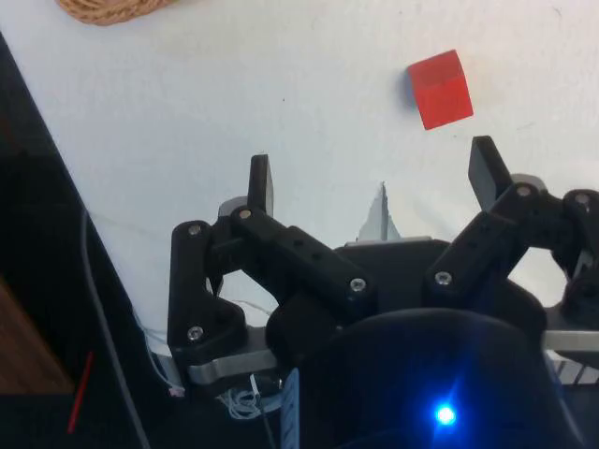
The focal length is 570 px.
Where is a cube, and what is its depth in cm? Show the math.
Position in the image: (440, 88)
Endpoints: (430, 58), (451, 122)
Apparent span = sqrt((451 - 430)^2 + (122 - 58)^2) = 67 px
Real span: about 6.7 cm
Distance = focal length * real span / apparent span = 570 * 6.7 / 67 = 57.0 cm
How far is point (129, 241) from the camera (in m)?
0.781
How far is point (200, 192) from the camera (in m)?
0.714
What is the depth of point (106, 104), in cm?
62.2
